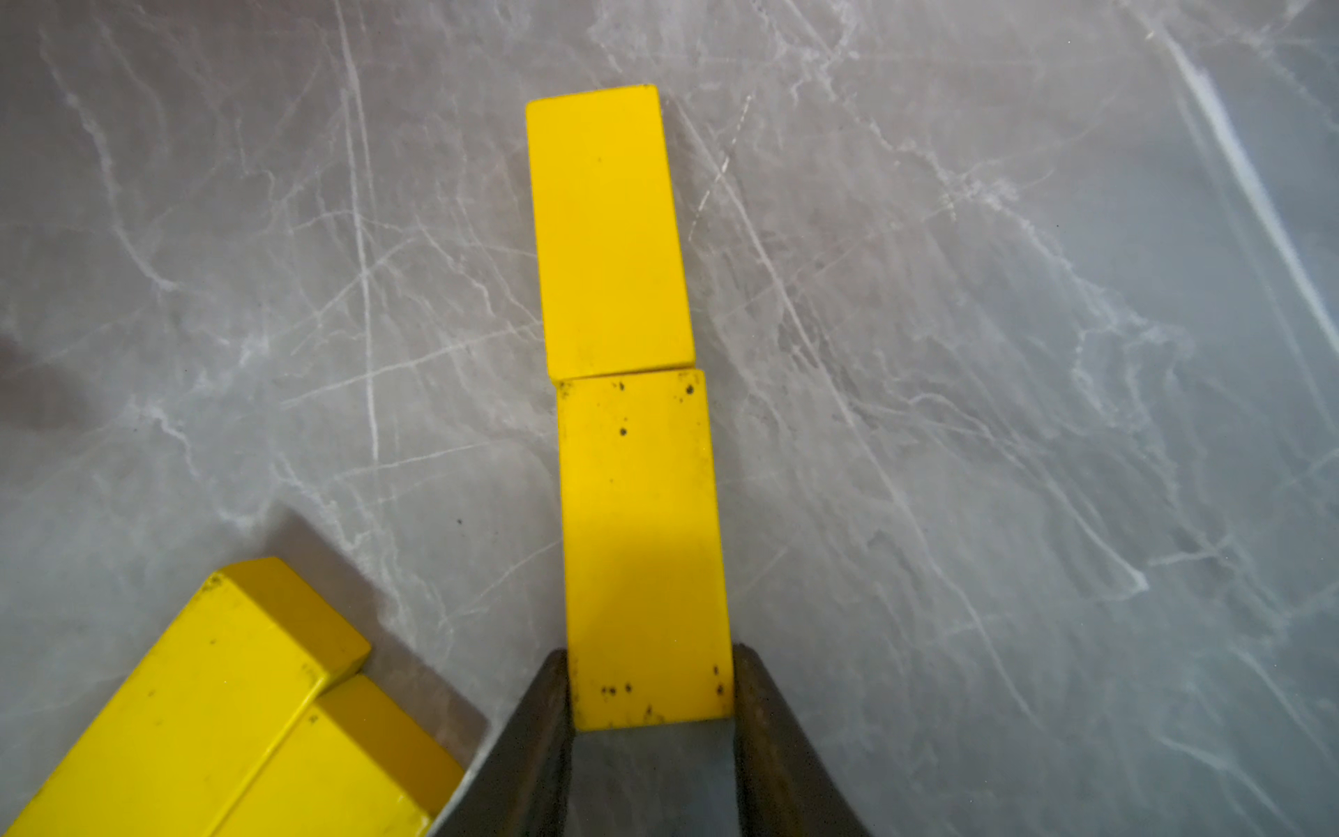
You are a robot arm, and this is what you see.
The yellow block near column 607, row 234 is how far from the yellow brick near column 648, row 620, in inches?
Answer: ~2.9 in
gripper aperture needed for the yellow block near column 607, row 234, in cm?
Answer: ~3.1 cm
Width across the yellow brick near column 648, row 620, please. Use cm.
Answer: ~3.0 cm
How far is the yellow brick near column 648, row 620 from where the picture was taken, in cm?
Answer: ~8.9 cm
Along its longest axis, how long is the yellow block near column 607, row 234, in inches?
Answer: ~2.4 in
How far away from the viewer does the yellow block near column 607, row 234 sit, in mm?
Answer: ~102 mm
